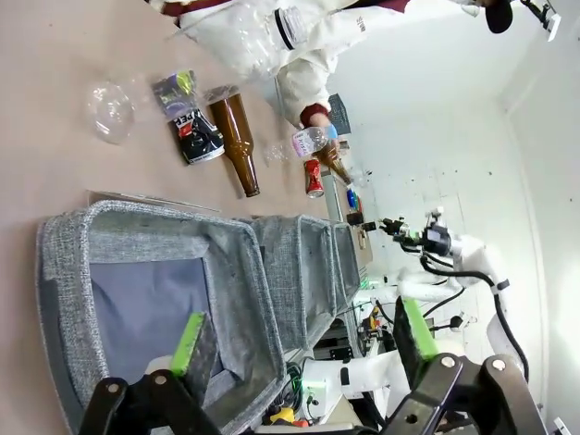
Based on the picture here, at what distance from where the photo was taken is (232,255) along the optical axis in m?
0.455

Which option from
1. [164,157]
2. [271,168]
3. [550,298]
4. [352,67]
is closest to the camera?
[164,157]

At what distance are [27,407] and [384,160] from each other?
3.409 meters

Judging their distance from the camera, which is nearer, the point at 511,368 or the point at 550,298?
the point at 511,368

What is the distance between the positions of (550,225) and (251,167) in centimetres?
324.0

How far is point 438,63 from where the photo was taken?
2309mm

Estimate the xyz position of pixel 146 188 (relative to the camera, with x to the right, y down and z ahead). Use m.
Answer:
(-0.168, -0.035, 0.369)

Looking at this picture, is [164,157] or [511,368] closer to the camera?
[511,368]

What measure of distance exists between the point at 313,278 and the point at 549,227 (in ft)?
9.993

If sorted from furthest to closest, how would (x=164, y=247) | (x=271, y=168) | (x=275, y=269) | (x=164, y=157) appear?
(x=271, y=168), (x=275, y=269), (x=164, y=157), (x=164, y=247)

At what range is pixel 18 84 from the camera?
0.211 metres

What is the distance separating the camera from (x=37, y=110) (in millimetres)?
233

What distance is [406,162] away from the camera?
10.596ft

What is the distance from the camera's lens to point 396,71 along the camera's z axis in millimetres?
2427

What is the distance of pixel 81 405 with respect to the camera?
0.185 metres

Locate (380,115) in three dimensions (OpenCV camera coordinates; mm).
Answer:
(901, -1020, 3164)

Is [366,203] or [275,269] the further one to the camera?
[366,203]

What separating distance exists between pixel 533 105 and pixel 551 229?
3.899ft

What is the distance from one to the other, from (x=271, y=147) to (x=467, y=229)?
9.609 feet

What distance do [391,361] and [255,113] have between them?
796 millimetres

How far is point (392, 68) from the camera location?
7.790 ft

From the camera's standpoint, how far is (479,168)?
3005 mm

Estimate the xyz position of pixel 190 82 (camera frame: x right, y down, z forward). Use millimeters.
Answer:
(-131, -177, 405)
